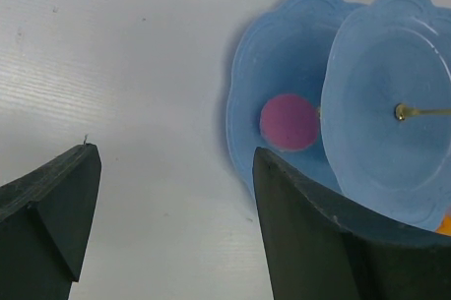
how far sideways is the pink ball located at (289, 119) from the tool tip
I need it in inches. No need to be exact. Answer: Right: 4 inches.
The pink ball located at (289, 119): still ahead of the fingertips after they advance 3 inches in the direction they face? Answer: Yes.
